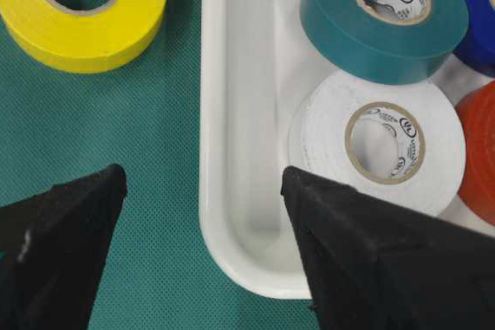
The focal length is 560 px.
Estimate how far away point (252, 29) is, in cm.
27.1
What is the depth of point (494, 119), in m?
0.259
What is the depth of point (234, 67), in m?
0.264
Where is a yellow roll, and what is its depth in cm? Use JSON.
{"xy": [97, 40], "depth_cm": 23.8}
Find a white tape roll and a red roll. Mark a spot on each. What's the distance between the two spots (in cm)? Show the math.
White tape roll: at (389, 141), depth ≈ 26.6 cm
Red roll: at (476, 108), depth ≈ 25.9 cm
Gap in the image plane ≈ 4.0 cm
Depth gap = 26.6 - 25.9 = 0.7 cm
Distance = sqrt(gap in the image plane^2 + depth gap^2) = sqrt(4.0^2 + 0.7^2) = 4.1 cm
